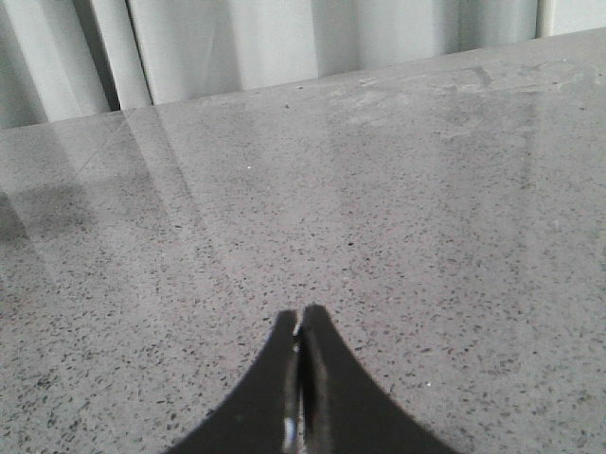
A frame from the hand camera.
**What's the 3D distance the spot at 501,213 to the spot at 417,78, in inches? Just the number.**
12.7

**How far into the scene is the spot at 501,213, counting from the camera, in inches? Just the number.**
10.9

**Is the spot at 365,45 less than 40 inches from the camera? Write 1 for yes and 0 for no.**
1

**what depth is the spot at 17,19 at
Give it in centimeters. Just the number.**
58.6

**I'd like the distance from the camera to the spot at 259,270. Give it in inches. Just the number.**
10.4

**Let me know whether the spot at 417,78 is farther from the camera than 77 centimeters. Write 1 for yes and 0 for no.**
0

